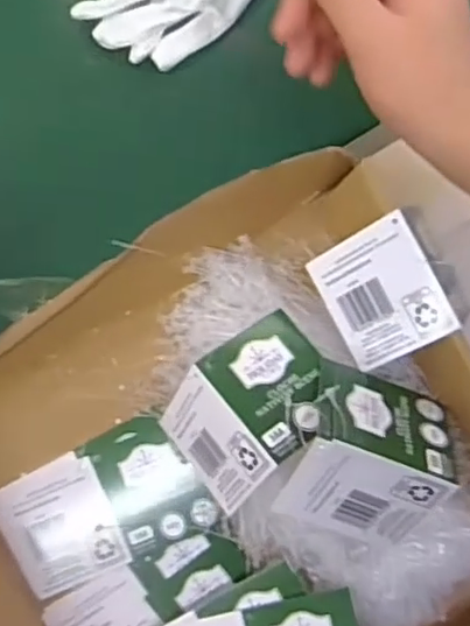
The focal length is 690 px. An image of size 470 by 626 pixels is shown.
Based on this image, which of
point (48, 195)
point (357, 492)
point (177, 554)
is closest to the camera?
point (357, 492)

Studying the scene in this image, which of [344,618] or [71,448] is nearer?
[344,618]

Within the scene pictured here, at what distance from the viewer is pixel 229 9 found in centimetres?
43.9

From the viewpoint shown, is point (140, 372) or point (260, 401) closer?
point (260, 401)

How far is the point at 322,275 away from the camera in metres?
0.385

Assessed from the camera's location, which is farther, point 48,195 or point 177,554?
point 48,195

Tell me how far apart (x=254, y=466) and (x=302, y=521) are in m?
0.046

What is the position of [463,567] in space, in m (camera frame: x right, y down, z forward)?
(0.128, 0.142, 0.370)

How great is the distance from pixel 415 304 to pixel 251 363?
93 millimetres

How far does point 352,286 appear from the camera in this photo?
0.378 m

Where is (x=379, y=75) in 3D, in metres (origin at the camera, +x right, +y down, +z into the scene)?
(0.071, -0.116, 0.342)

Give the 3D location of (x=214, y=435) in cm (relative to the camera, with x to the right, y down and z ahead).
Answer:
(-1.1, 6.7, 37.1)

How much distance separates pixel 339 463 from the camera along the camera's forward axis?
13.19 inches

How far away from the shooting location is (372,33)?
1.115 ft

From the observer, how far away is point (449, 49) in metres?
0.333

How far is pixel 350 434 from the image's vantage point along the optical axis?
334 mm

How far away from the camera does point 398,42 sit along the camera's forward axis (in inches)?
13.29

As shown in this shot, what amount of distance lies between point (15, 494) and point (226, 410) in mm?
154

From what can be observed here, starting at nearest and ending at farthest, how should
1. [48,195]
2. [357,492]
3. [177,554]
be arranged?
[357,492] → [177,554] → [48,195]

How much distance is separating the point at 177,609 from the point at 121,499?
0.241 ft

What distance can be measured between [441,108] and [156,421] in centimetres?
23.0

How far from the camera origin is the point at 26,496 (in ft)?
1.365

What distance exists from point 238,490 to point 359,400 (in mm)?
82
